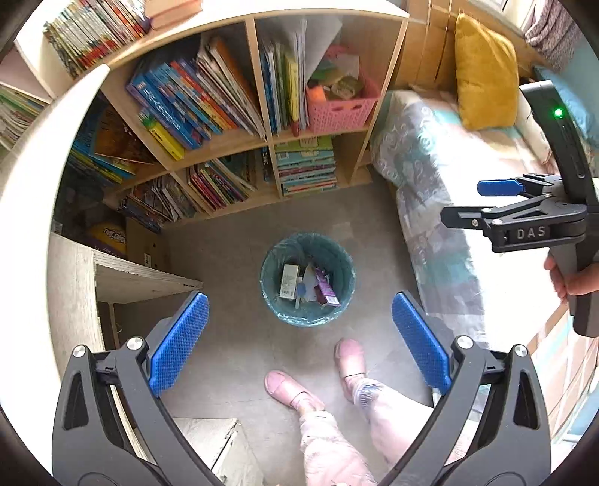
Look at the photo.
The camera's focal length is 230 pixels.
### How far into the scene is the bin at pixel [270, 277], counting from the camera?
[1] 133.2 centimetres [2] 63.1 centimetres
[2] 63.1 centimetres

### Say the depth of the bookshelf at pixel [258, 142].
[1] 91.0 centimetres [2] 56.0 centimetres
[2] 56.0 centimetres

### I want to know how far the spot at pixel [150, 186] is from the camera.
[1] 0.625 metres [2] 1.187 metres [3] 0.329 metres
[1] 0.625 metres

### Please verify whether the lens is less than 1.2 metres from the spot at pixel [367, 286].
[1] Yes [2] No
[1] Yes

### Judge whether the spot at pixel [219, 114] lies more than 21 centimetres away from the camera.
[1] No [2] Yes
[2] Yes

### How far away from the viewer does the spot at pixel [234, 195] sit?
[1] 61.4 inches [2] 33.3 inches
[2] 33.3 inches

